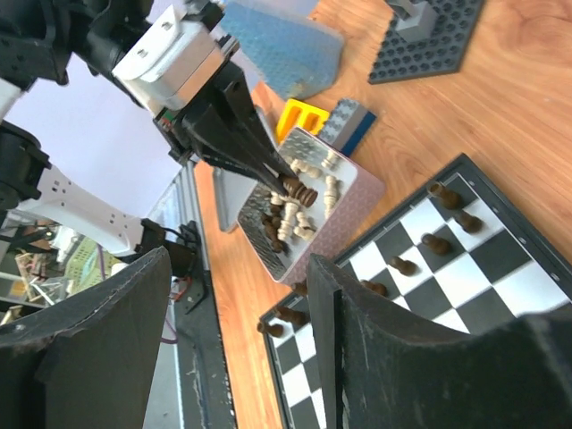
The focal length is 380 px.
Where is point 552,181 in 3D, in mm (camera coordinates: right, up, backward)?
(222, 27, -338)

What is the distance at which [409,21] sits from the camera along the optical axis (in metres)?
0.47

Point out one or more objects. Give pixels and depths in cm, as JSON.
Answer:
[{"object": "board", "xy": [502, 269], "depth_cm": 32.2}]

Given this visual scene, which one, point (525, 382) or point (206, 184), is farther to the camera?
point (206, 184)

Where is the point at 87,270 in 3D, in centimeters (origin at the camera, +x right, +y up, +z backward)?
(-55.1, -15.5, -101.7)

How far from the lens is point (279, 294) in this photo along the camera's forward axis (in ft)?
1.76

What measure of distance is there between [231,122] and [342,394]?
22.5 cm

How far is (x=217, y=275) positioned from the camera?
2.200ft

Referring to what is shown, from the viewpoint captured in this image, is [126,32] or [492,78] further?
[492,78]

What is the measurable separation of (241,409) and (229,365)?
0.07 m

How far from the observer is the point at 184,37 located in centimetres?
19.3

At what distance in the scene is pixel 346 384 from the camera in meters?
0.09

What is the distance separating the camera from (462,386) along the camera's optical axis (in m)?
0.05

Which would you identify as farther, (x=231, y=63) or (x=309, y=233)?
(x=309, y=233)

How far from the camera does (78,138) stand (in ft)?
2.70

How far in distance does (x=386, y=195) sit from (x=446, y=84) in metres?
0.14

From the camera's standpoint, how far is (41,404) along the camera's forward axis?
57 mm

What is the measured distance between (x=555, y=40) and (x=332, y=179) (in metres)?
0.26
